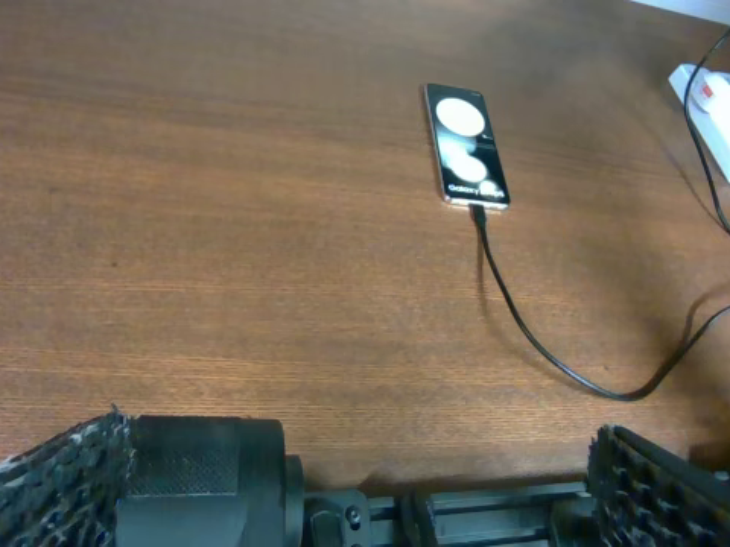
Prompt: I want to know how far the point at (558, 32) is from the camera. (in meters) Return JSON.
Response: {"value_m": 0.704}

Prompt: Estimate, in the real 3D scene, the distance from the point at (636, 385) to the point at (75, 128). (in meters) Return JSON.
Response: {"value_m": 0.523}

Prompt: Distance of the point at (452, 183) from the lens? (in meters) Return JSON.
Response: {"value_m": 0.481}

Prompt: If you stretched a string from the point at (625, 108) straight to the point at (158, 356), how long would it be? (in meters) Return JSON.
Response: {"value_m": 0.640}

Prompt: camera to the point at (75, 128) distance pls
(in meters) Return JSON.
Response: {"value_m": 0.408}

Prompt: Is it the case that the point at (636, 385) is closer to the camera than the point at (484, 479)? Return JSON.
Response: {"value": false}

Prompt: How far does the camera sit from the point at (158, 356)? (in meters) Return JSON.
Response: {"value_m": 0.334}

Prompt: I'd like to know the distance between the point at (452, 183) and the point at (484, 479). (in meters) Return JSON.
Response: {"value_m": 0.269}

